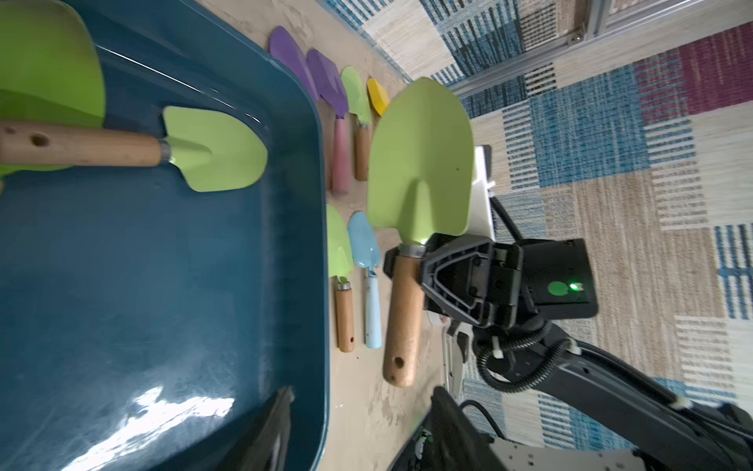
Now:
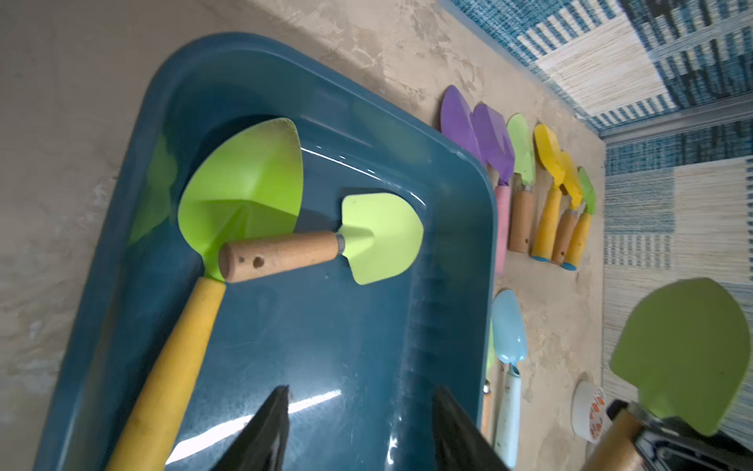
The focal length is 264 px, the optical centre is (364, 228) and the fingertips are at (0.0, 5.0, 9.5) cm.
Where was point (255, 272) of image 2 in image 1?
[37, 151]
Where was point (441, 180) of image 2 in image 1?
[269, 96]
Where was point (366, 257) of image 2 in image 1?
[203, 169]
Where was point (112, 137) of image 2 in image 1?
out of view
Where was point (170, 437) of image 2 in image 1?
out of view
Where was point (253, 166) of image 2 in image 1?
[23, 51]
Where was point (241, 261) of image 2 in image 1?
[10, 133]
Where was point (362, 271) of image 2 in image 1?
[199, 180]
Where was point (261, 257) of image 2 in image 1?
[43, 135]
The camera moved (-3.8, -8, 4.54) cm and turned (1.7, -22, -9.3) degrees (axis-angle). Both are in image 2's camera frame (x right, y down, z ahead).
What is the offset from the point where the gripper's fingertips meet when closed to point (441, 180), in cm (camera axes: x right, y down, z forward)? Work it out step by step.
Same point in image 1: (269, 96)
Lens distortion: small, but non-square pixels can throw off triangulation
Estimated depth ~ 24.2 cm
Right of the camera ~ 7.1 cm
Down from the camera ~ -4.2 cm
Offset = (right, down, depth) - fingertips = (7.1, -4.2, 24.2) - (0.0, 5.0, 9.5) = (7.1, -9.2, 14.7) cm
Is that point where the fingertips would close? no
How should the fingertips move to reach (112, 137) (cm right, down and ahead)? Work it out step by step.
Same point in image 1: out of view, so can't triangulate
Estimated depth ~ 15.0 cm
Right of the camera ~ -14.4 cm
Down from the camera ~ -4.8 cm
Offset = (right, down, depth) - fingertips = (-14.4, -4.8, 15.0) - (0.0, 5.0, 9.5) = (-14.4, -9.8, 5.5) cm
Is that point where the fingertips would close? no
